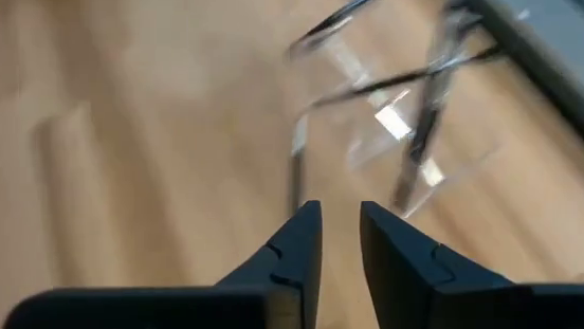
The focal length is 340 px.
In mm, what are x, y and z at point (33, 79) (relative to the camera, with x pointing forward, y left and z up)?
(322, 233, 77)

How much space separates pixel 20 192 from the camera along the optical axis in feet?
0.92

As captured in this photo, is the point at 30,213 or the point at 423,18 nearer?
the point at 30,213

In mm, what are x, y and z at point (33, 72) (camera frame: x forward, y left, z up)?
(325, 235, 84)

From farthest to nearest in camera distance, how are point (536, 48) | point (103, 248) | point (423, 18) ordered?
point (423, 18) > point (536, 48) > point (103, 248)

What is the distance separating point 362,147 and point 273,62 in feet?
0.37

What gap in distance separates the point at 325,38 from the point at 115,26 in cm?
20.4

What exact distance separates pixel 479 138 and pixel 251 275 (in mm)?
266

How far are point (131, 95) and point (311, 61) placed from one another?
161 mm

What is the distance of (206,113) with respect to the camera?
29.6 centimetres

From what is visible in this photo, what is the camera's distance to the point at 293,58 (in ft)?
1.02

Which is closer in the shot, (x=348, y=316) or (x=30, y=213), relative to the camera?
(x=348, y=316)

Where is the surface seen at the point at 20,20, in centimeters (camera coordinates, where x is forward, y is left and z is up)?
(35.1, 26.7, 14.2)

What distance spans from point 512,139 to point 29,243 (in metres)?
0.38

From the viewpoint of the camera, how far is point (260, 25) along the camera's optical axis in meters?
0.33

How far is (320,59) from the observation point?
309mm

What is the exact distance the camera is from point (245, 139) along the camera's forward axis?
0.932 feet

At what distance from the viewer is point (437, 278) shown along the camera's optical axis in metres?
0.06

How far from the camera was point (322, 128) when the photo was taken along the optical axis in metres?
0.28

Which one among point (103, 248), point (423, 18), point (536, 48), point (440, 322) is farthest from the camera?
point (423, 18)

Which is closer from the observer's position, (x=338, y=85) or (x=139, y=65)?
(x=338, y=85)

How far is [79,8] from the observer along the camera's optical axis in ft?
1.16
